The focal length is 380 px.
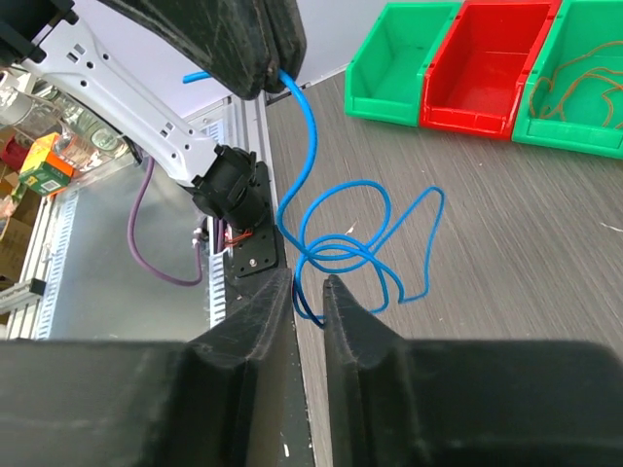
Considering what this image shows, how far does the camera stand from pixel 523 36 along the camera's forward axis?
1.685 ft

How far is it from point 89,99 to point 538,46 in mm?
497

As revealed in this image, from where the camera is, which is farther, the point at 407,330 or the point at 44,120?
the point at 44,120

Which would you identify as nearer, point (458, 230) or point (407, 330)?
point (407, 330)

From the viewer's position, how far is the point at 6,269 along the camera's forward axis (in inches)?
58.59

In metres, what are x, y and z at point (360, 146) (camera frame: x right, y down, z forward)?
(0.073, -0.132, 0.581)

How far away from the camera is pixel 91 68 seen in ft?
1.18

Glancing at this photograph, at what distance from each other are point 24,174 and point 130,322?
1.580 feet

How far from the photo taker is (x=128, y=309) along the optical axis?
0.61m

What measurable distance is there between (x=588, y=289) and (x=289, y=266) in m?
0.35

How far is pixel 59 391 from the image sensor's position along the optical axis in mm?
32

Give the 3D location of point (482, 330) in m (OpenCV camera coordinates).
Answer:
(0.180, 0.103, 0.403)

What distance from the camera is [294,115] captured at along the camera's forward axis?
67.3 centimetres

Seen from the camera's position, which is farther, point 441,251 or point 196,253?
point 196,253

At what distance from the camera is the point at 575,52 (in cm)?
49.4

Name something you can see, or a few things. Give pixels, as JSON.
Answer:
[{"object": "blue cable", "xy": [310, 146]}]

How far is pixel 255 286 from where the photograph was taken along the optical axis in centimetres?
53.8

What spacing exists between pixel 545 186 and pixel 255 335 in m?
0.47
